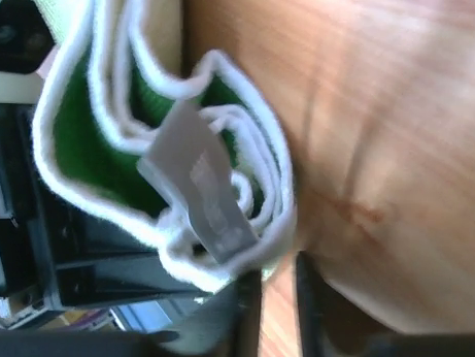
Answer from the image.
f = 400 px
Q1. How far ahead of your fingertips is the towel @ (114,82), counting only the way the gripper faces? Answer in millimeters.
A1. About 24 mm along the axis.

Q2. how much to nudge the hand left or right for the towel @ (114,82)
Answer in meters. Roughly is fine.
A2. About 0.05 m left.

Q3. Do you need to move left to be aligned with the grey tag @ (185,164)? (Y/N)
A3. Y

